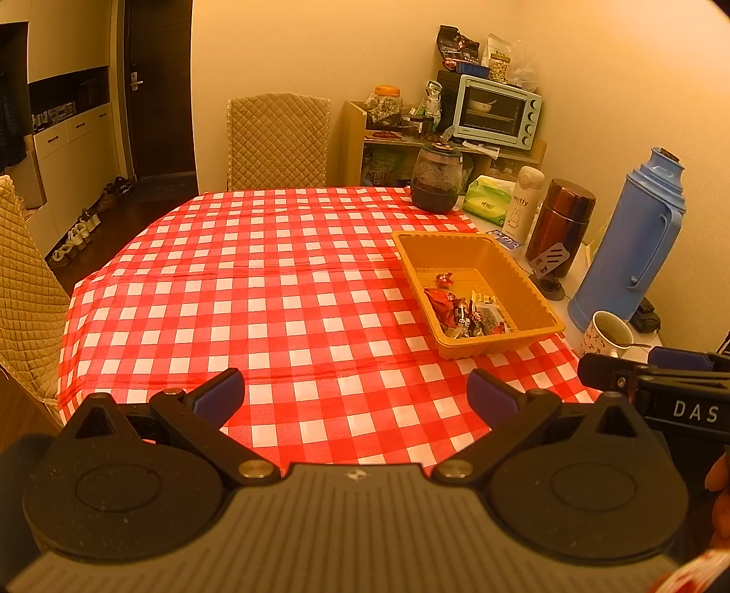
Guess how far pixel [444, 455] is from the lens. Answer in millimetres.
340
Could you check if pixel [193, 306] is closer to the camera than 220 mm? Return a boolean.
false
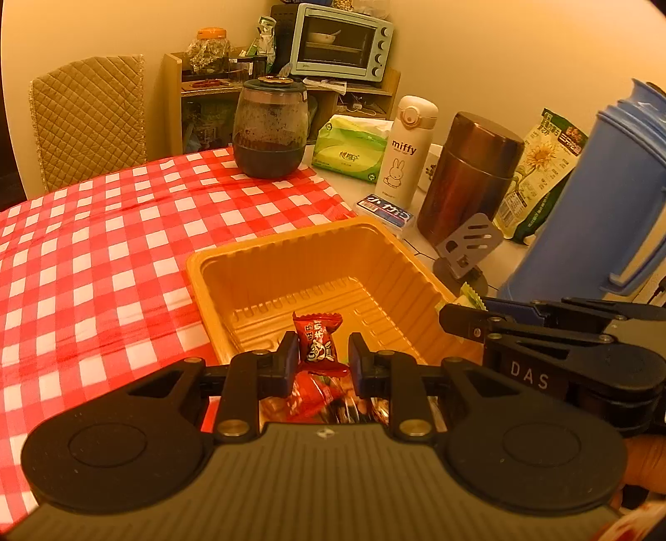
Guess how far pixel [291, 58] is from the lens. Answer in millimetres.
951
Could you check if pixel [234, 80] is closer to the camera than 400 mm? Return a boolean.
false
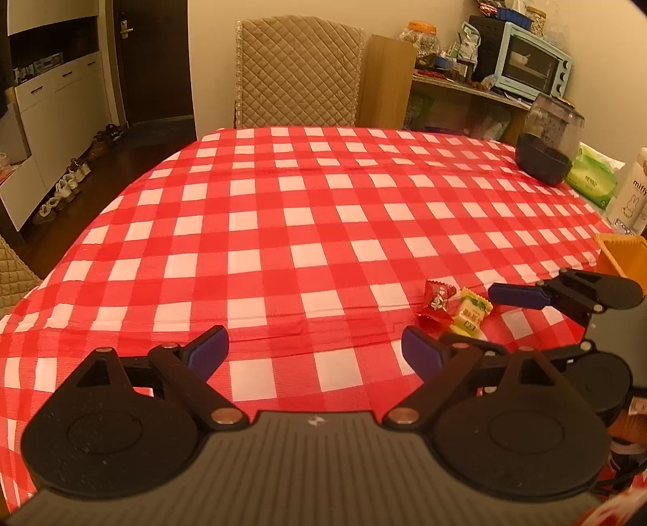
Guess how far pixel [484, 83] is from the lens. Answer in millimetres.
920
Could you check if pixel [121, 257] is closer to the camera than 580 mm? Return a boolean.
true
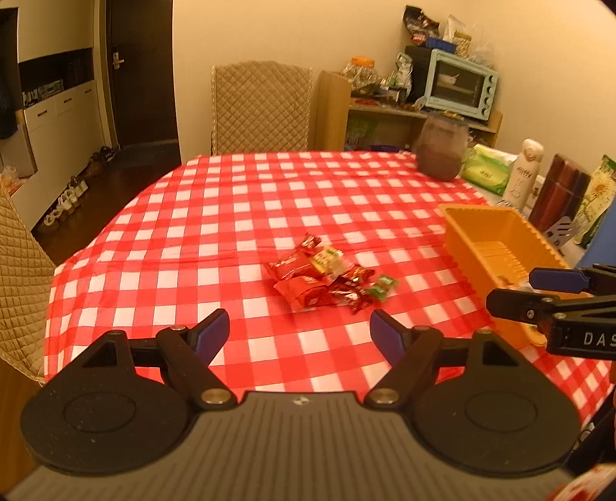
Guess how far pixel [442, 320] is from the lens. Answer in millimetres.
323
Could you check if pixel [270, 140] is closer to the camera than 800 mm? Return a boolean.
false
